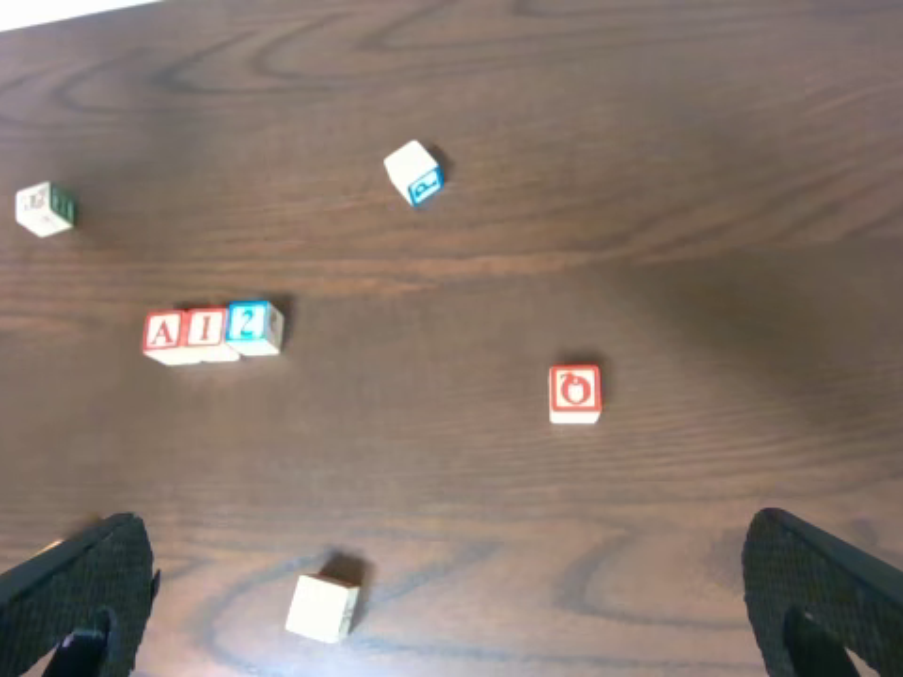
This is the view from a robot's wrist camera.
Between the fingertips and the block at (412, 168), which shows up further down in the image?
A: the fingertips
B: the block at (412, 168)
A
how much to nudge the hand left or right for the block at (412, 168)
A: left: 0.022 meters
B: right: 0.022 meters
A
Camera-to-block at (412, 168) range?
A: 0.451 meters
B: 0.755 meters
A
